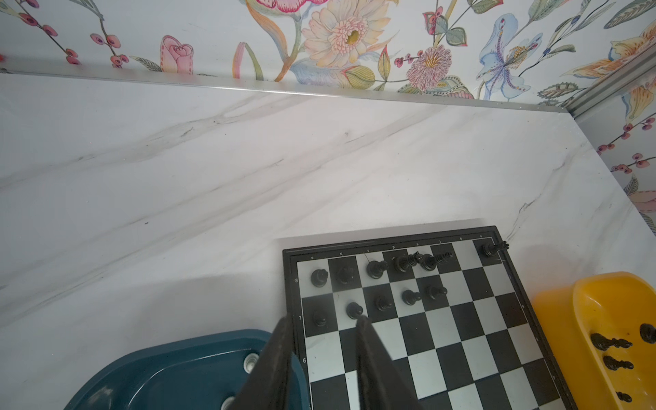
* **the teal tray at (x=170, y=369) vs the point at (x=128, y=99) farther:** The point at (x=128, y=99)
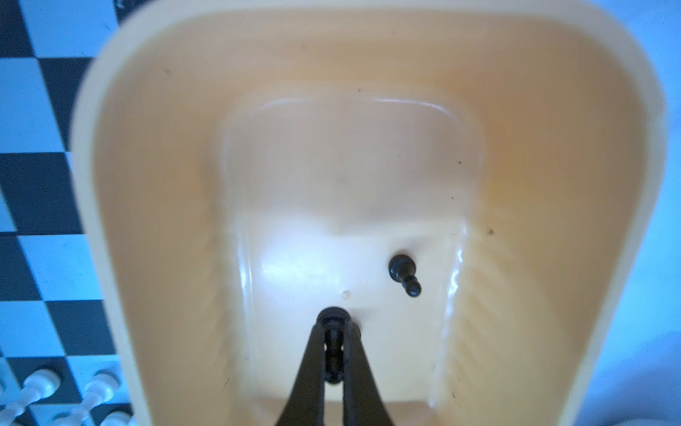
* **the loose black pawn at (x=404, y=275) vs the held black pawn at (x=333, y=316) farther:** The loose black pawn
